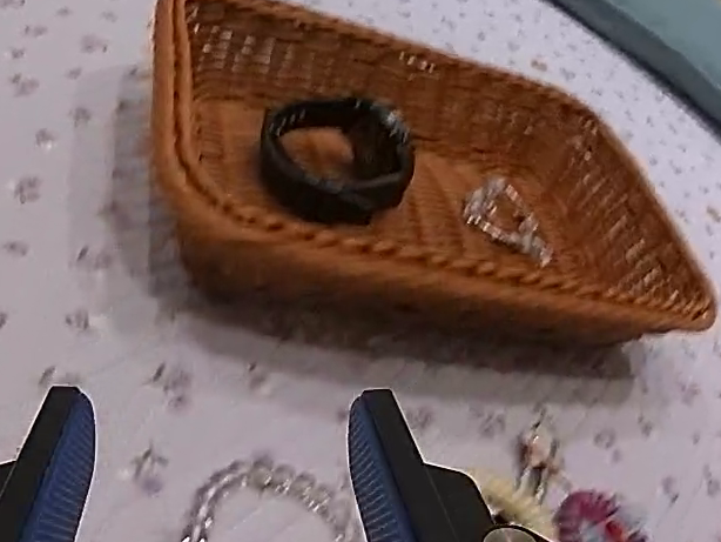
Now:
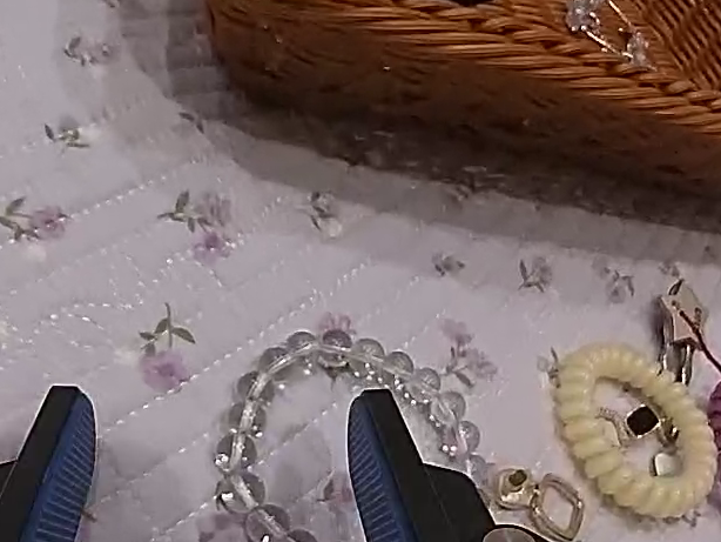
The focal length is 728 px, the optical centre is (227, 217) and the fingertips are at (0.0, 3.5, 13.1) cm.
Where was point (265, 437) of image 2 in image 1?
[215, 527]
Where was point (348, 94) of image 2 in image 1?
[278, 292]
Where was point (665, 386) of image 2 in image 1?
[519, 499]
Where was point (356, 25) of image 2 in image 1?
[278, 258]
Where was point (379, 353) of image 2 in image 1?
[292, 474]
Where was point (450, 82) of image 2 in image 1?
[351, 285]
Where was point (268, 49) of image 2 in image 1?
[221, 262]
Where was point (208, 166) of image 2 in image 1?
[177, 346]
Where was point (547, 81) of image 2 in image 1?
[422, 286]
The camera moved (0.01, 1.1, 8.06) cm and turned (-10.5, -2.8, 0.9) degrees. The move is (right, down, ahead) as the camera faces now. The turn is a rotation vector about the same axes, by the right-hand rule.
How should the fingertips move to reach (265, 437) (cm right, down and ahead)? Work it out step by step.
Same point in image 1: (215, 527)
Lens distortion: too large to triangulate
Estimated depth ≈ 14.0 cm
Right of the camera ≈ 0.8 cm
Down from the camera ≈ 4.4 cm
From the fingertips = (right, down, depth) - fingertips = (0.8, 4.4, 14.0) - (0.0, 3.5, 13.1) = (0.8, 0.9, 0.9) cm
Between the fingers? maybe
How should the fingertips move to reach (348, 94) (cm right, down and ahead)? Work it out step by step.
Same point in image 1: (278, 292)
Lens distortion: small
With the camera's turn undone = (278, 292) rotated by (10.5, 2.8, -0.9) degrees = (314, 157)
Disparity in y = 157 - 94 = 63 px
Pixels from centre = 157 - 217 = -60 px
Depth = (focal length · move down - pixels from centre · move ahead) / disparity = (728 · 1.1 - (-60) · 8.06) / 63 = (800.8 - (-483.6)) / 63 = 1284.4 / 63 = 20.4 cm
Right of the camera = (x - centre x) · depth / focal length = (348 - 227) · 20.4 / 728 = 3.4 cm
Down from the camera = (y - centre y) · depth / focal length = (94 - 217) · 20.4 / 728 = -3.4 cm
From the fingertips = (right, down, depth) - fingertips = (3.4, -3.4, 20.4) - (0.0, 3.5, 13.1) = (3.4, -6.9, 7.3) cm
Between the fingers? no
